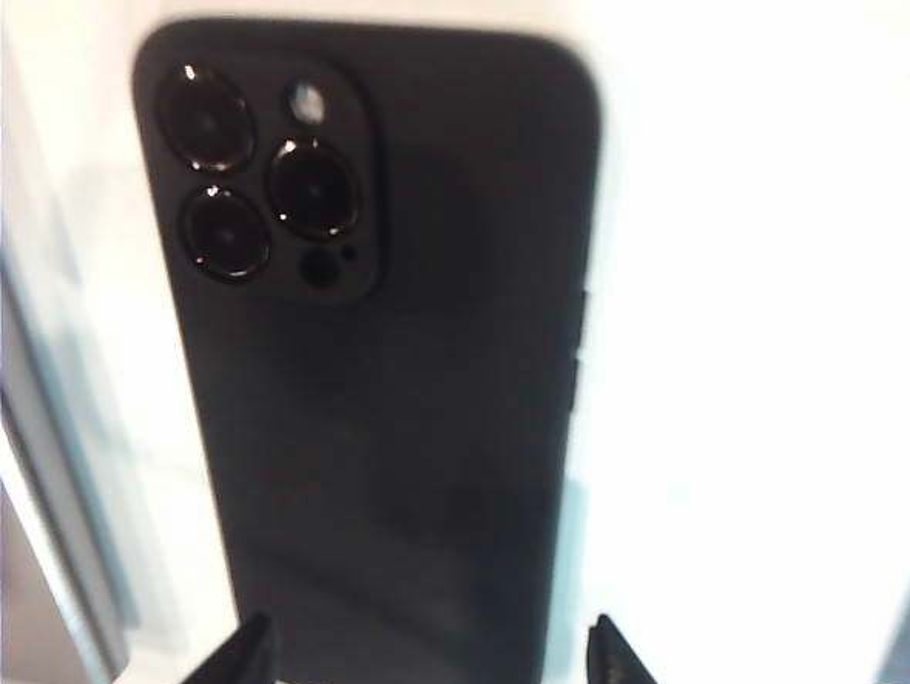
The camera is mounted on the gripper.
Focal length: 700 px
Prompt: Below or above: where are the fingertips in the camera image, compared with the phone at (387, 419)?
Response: Below.

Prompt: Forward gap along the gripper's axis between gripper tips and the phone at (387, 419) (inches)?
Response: About 1.9 inches.

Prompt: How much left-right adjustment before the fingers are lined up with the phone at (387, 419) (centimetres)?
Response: Left 1.4 centimetres.

